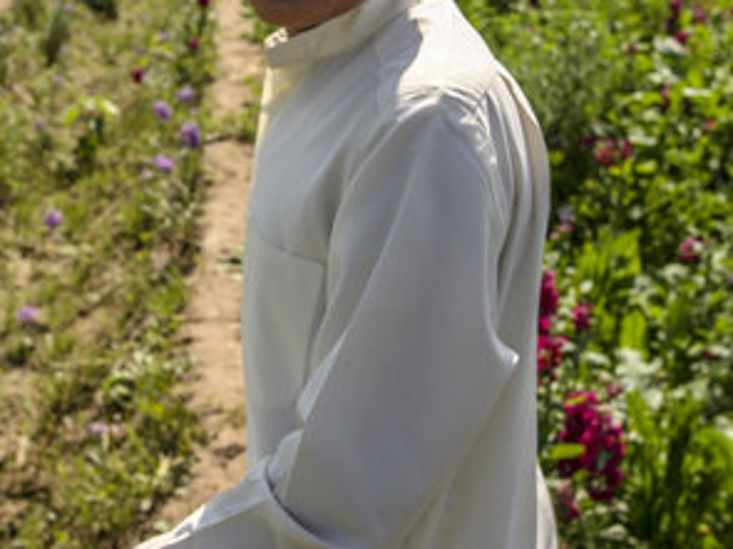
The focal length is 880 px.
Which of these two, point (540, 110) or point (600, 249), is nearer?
point (600, 249)

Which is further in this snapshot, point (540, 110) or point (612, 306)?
point (540, 110)

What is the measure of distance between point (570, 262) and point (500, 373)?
11.7 ft

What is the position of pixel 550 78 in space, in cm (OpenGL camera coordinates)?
(108, 117, -518)

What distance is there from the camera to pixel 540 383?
10.3 ft

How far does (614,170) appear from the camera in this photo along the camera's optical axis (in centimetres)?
467

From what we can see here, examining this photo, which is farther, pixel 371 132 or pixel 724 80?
pixel 724 80

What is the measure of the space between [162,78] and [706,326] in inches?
155

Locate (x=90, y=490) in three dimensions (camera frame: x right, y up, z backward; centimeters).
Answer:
(-102, -78, -332)

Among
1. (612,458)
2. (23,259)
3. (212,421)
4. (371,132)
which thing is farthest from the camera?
(23,259)

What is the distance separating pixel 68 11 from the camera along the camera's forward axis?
22.4 feet

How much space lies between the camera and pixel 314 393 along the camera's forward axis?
3.26 feet

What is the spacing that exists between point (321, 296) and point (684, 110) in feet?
15.5

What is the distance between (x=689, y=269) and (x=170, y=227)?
2610mm

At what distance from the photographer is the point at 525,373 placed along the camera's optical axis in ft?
4.54

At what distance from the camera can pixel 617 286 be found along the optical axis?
410 centimetres

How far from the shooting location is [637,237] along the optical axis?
14.2 feet

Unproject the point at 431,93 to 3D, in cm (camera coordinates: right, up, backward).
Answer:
(7, 20, -96)

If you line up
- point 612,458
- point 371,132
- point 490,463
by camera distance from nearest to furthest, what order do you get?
point 371,132 < point 490,463 < point 612,458

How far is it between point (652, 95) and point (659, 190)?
0.75 m

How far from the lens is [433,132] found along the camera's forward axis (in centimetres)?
93

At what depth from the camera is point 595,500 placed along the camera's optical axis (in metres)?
2.80

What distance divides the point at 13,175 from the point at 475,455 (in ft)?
15.2
